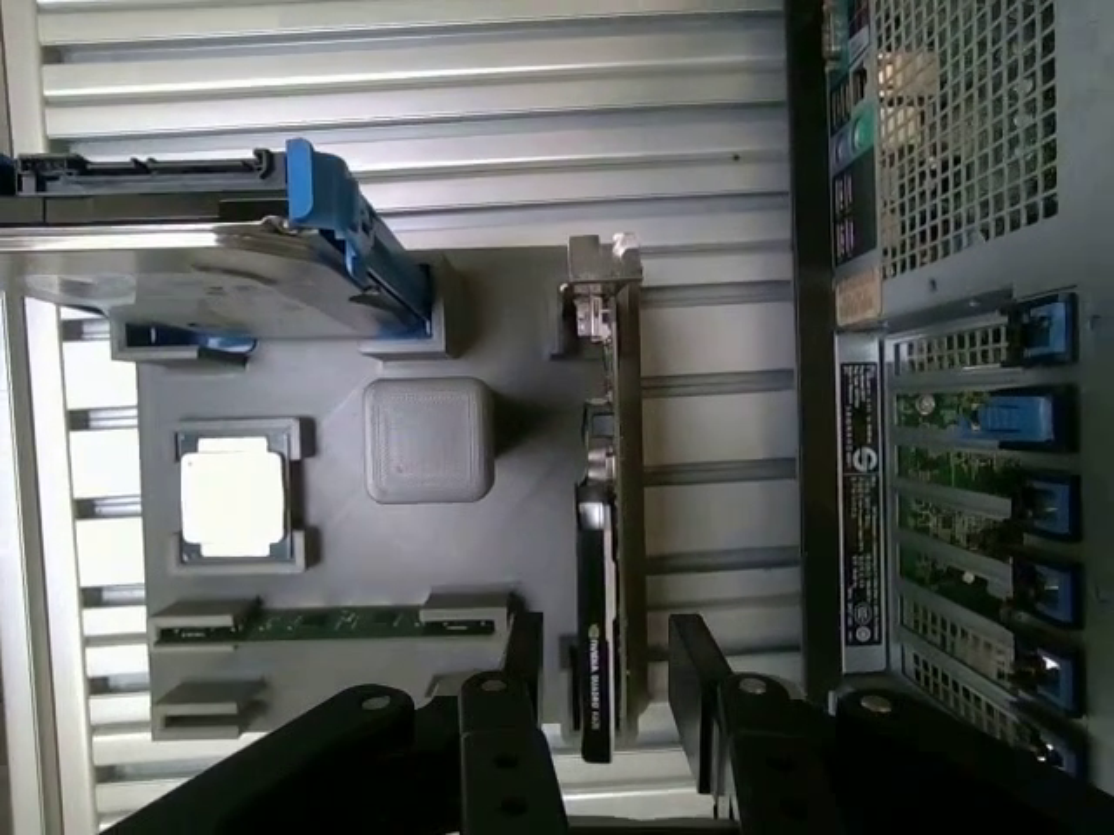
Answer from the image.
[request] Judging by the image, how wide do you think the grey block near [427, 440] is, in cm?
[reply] About 2.9 centimetres.
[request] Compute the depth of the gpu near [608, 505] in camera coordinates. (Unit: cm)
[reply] It's about 22.2 centimetres away.
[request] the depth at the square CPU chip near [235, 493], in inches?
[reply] 11.0 inches.
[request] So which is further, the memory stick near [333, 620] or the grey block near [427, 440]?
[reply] It would be the memory stick.
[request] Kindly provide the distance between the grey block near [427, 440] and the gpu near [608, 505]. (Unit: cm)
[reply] Best guess: 8.4 centimetres.
